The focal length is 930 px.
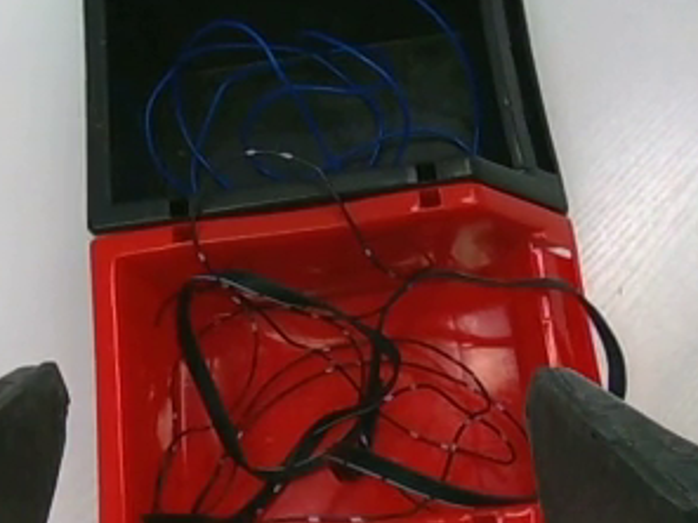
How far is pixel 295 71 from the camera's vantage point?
431mm

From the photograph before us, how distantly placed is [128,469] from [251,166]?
0.532 feet

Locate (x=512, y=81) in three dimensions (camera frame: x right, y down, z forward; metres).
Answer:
(0.067, -0.074, 0.381)

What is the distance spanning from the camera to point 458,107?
420 mm

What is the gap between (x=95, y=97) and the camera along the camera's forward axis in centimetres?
35.5

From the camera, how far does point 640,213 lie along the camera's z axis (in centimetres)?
39.8

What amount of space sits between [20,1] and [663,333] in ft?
1.14

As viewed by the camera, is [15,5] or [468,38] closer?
[468,38]

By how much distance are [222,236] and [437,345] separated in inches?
4.11

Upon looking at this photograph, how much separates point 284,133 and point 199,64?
0.05 m

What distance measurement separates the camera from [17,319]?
408 mm

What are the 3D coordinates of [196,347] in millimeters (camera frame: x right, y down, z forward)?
(-59, 33, 354)

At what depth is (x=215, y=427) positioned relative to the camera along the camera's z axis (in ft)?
1.18

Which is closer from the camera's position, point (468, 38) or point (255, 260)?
point (255, 260)

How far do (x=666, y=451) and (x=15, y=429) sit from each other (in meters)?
0.08

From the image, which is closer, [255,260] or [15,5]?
[255,260]

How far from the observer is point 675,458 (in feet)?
0.33

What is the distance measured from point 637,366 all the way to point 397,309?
0.329ft

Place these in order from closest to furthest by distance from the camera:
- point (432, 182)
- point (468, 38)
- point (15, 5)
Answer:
1. point (432, 182)
2. point (468, 38)
3. point (15, 5)

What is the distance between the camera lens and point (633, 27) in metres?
0.43

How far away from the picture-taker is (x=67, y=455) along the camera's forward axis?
0.39m

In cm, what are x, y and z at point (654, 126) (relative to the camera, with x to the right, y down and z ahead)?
(13.4, -6.0, 41.0)

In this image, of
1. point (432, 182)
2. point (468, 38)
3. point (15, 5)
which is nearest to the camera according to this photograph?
point (432, 182)
